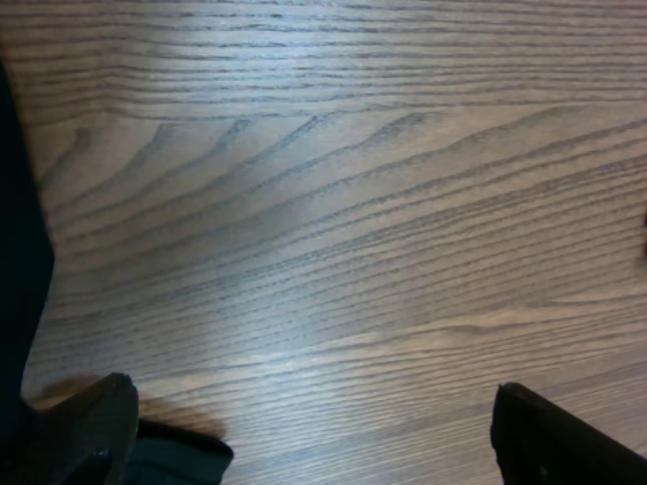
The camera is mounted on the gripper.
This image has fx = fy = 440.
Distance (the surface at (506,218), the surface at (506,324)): 7.2 centimeters.
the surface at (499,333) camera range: 27.7 centimeters.
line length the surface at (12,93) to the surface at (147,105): 4.7 centimeters.
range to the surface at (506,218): 24.7 centimeters.
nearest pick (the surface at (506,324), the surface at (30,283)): The surface at (30,283).
